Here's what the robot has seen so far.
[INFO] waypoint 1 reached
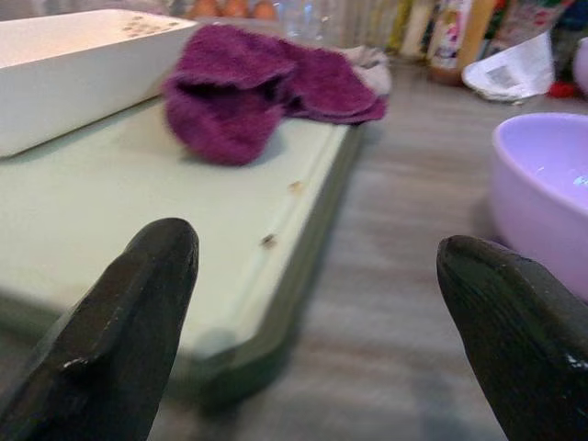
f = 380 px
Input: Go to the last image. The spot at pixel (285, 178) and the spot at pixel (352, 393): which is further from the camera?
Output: spot at pixel (285, 178)
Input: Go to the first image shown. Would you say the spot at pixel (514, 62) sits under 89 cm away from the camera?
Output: yes
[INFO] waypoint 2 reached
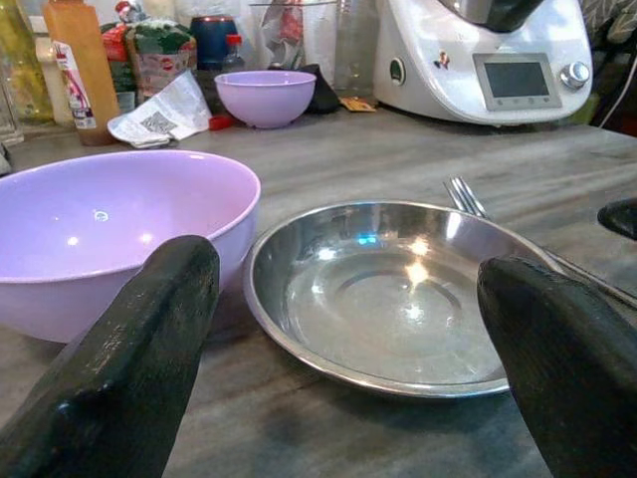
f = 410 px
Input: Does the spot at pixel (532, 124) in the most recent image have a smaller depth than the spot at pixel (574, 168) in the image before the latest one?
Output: no
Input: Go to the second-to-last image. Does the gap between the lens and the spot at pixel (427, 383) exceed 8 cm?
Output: yes
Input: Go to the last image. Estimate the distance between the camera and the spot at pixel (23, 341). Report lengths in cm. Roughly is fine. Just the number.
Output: 20
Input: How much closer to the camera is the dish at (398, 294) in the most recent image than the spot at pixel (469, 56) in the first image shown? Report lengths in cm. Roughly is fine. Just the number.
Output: 23
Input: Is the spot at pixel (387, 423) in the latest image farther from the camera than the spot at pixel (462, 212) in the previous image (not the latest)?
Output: no
